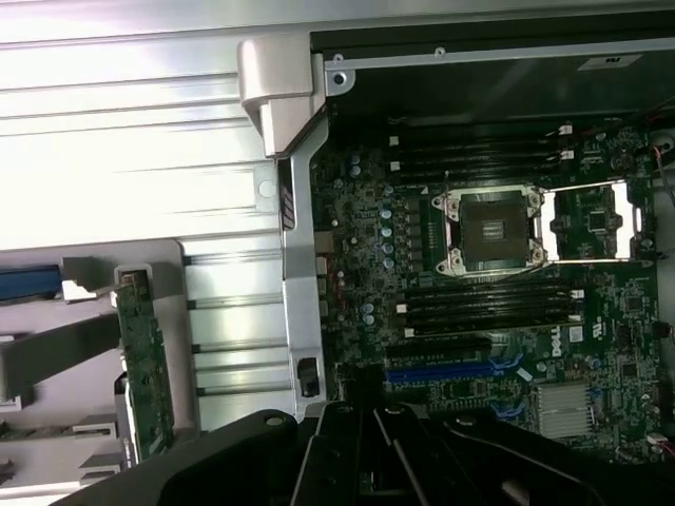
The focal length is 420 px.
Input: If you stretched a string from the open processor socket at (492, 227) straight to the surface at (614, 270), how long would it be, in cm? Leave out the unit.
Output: 11.6
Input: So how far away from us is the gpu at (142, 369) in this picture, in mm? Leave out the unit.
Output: 306
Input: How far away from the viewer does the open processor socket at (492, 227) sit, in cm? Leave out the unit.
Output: 35.1
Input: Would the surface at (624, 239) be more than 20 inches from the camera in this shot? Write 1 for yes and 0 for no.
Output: 0
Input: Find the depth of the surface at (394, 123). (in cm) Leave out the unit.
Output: 33.5
